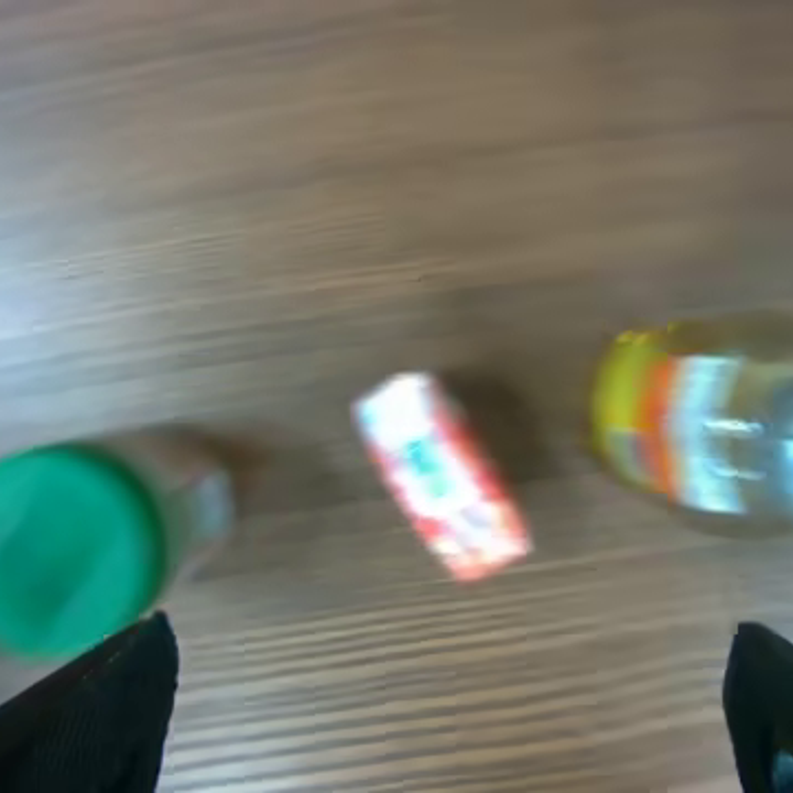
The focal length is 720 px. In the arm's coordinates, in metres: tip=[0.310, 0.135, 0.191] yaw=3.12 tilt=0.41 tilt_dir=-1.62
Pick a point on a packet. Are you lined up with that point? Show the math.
Packet: at (446, 505)
Spot straight below the gripper: (445, 488)
Error right in the picture ≈ 0.000 m
Error up in the picture ≈ -0.006 m
Picture right, in the arm's axes = (cos(yaw), sin(yaw)) = (cos(3.12), sin(3.12)) = (-1.000, 0.022)
Picture up, in the arm's axes = (-sin(yaw), cos(yaw)) = (-0.022, -1.000)
Move = error right × picture right + error up × picture up = 0.000 × (-1.000, 0.022) + (-0.006) × (-0.022, -1.000) = (0.000, 0.006) m
Goal = tip + move = (0.310, 0.135) + (0.000, 0.006) = (0.310, 0.141) m
Length of the move = √(0.000² + 0.006²) = 0.006 m
Lined up (within 0.02 m)? 0.006 < 0.02, so yes
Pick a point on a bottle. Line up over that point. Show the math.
Bottle: at (754, 430)
Spot straight below the gripper: (445, 488)
Error right in the picture ≈ 0.064 m
Error up in the picture ≈ 0.026 m
Picture right, in the arm's axes = (cos(yaw), sin(yaw)) = (cos(3.12), sin(3.12)) = (-1.000, 0.022)
Picture up, in the arm's axes = (-sin(yaw), cos(yaw)) = (-0.022, -1.000)
Move = error right × picture right + error up × picture up = 0.064 × (-1.000, 0.022) + 0.026 × (-0.022, -1.000) = (-0.065, -0.025) m
Goal = tip + move = (0.310, 0.135) + (-0.065, -0.025) = (0.245, 0.110) m
Length of the move = √((-0.065)² + (-0.025)²) = 0.070 m
Lined up before the move (within 0.02 m)? 0.070 ≥ 0.02, so no
